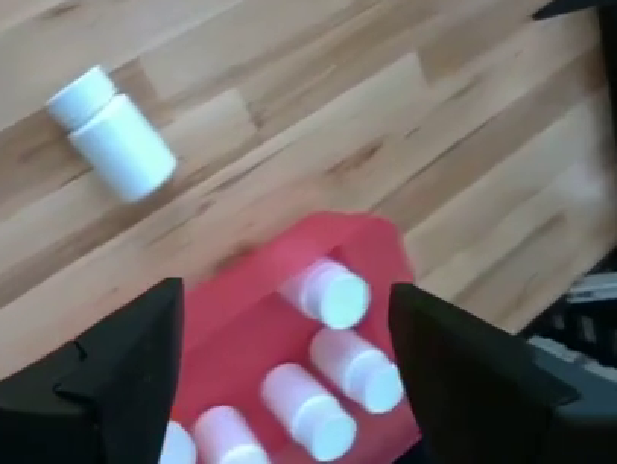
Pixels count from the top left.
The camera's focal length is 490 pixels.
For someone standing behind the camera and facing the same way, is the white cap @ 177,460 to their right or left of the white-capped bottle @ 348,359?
left

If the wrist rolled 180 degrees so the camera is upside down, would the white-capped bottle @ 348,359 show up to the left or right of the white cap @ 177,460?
left

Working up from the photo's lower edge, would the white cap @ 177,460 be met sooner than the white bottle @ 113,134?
yes

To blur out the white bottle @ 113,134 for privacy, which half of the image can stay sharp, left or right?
right

